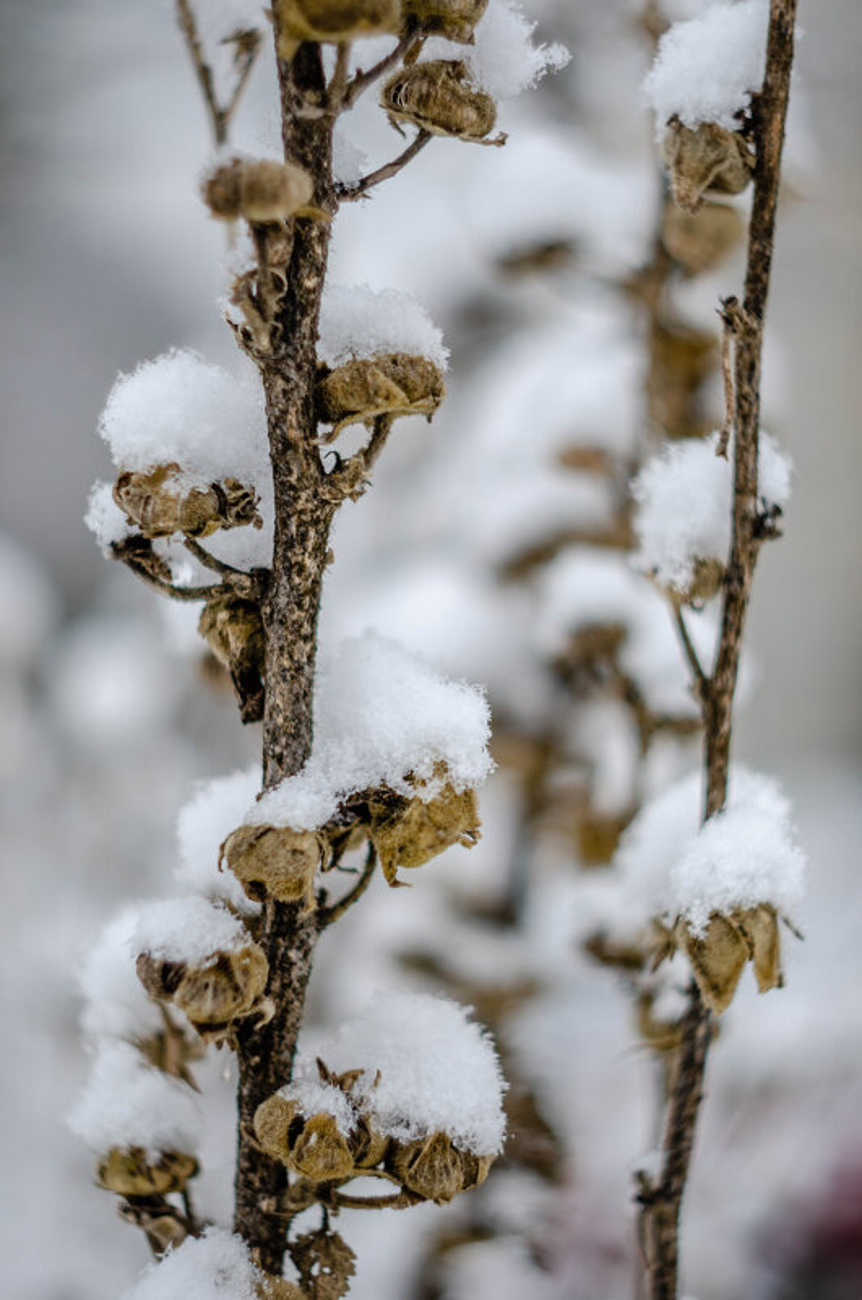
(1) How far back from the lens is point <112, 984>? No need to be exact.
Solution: 9 in
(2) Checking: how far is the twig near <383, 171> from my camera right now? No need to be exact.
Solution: 7 in
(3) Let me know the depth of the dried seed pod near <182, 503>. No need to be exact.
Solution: 7 in
